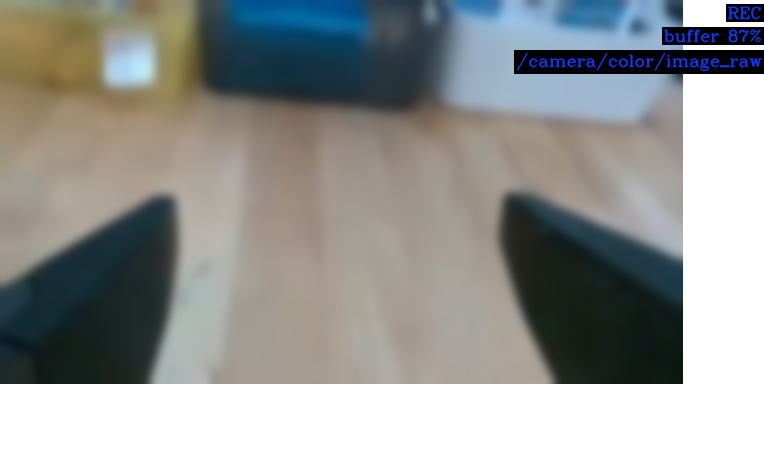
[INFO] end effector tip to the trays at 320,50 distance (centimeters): 34.6
